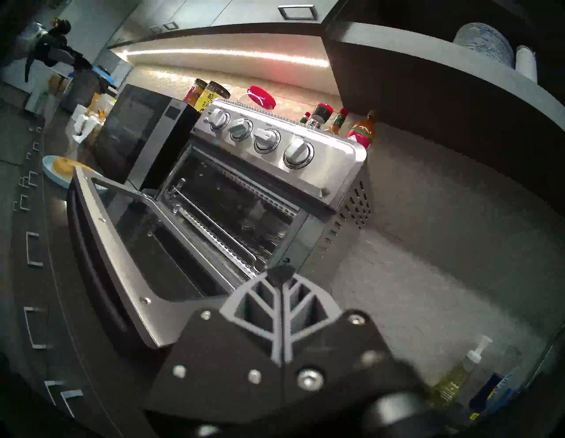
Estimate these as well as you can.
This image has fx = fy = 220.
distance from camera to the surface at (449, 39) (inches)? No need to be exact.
approx. 21 inches
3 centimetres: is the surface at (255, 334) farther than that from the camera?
yes
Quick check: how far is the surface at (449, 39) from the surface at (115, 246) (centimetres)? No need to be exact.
approx. 102 centimetres
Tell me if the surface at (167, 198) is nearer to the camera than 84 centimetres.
yes
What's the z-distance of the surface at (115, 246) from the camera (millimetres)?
approx. 223 millimetres
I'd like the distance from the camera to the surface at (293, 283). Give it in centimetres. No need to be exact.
approx. 10 centimetres
